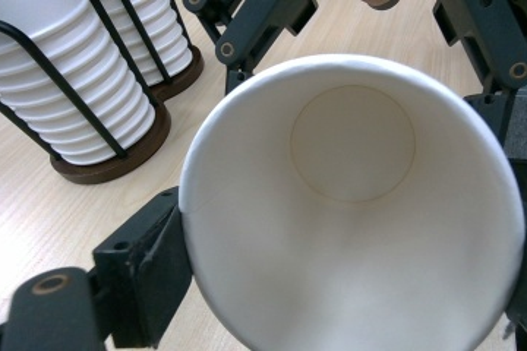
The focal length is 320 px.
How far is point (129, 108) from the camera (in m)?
0.25
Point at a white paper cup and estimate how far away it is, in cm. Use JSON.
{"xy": [352, 209], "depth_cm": 11.6}
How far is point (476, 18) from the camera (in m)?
0.10
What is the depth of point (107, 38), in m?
0.23
